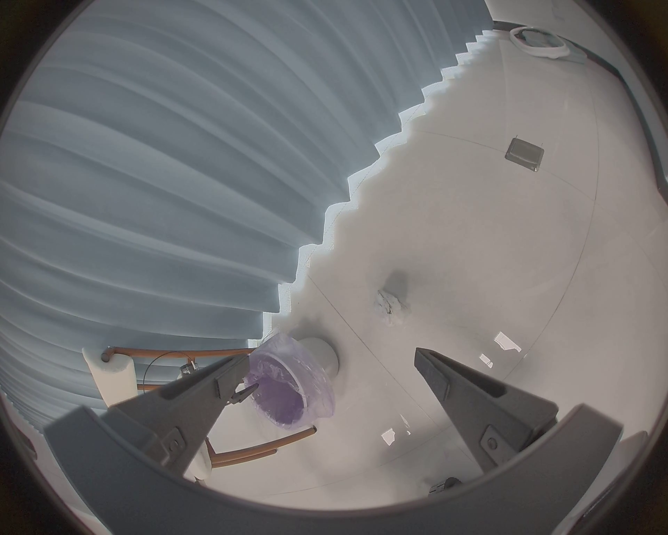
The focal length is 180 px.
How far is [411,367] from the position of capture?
43.9 centimetres

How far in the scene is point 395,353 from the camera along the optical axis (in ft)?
1.559

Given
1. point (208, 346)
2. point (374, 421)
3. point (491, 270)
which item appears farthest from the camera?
point (208, 346)

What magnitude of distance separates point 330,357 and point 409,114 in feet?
3.392

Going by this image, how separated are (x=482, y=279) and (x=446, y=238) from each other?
0.151 m

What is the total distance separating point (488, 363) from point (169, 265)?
0.967 meters

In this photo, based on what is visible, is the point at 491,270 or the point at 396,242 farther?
the point at 396,242

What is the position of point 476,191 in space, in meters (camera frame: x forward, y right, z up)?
(0.417, 0.422, 0.225)

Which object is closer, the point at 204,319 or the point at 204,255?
the point at 204,255

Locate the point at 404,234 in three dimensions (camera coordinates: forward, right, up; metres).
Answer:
(0.541, 0.224, 0.107)

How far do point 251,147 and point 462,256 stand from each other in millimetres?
677

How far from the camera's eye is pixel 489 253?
14.82 inches

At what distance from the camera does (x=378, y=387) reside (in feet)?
1.559

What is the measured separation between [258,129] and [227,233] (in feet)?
1.091

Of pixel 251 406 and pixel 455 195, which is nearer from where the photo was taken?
pixel 455 195

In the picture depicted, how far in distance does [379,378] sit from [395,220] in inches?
19.82

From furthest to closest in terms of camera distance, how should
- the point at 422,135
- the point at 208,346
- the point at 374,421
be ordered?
the point at 208,346 → the point at 422,135 → the point at 374,421

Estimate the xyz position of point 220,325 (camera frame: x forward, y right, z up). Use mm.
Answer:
(690, -500, -252)

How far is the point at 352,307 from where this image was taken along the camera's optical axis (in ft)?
1.973

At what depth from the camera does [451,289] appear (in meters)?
0.425

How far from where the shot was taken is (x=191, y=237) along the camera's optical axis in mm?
440

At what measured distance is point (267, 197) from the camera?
522mm

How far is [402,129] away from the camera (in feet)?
2.006
